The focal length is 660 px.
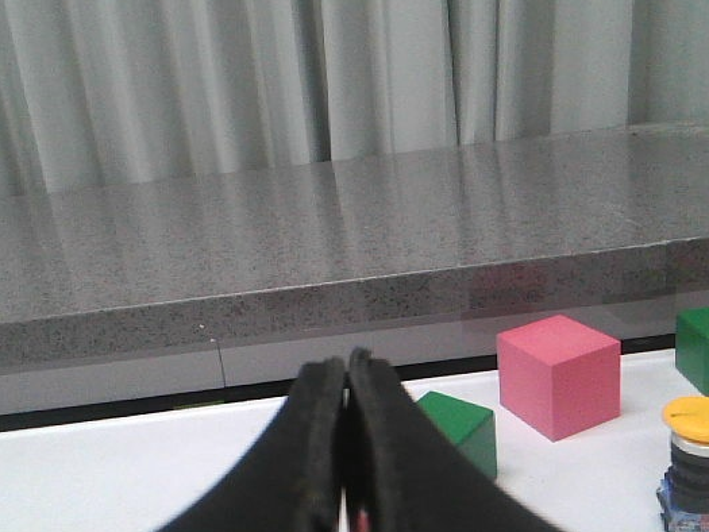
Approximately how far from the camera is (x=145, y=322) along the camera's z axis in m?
0.542

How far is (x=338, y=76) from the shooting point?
1109 mm

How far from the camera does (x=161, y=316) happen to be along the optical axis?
0.540m

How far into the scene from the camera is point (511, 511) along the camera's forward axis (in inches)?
2.82

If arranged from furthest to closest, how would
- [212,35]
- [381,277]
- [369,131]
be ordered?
[369,131] > [212,35] > [381,277]

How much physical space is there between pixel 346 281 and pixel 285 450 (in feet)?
1.480

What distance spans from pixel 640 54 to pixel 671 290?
0.747 meters

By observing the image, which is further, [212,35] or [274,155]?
[274,155]

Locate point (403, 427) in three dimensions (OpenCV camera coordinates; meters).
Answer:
(0.007, 0.023, 0.094)

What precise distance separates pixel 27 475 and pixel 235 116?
0.752 meters

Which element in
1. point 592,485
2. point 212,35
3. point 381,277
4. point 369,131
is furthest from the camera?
point 369,131

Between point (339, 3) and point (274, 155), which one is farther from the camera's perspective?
point (274, 155)

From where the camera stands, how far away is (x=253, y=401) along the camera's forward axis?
565 mm

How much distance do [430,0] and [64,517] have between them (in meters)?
0.919

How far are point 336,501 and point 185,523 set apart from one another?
2.7 centimetres

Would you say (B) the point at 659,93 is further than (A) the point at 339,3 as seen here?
Yes

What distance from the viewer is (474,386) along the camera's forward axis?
550mm

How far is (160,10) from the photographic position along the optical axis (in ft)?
3.595

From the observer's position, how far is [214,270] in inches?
23.86

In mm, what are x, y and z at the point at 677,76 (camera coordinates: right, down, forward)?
(568, -334, 1177)

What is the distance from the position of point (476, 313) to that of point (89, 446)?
328 millimetres

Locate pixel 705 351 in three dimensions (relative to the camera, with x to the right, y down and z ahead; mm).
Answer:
(255, 62, 491)

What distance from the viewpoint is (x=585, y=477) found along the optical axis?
432mm
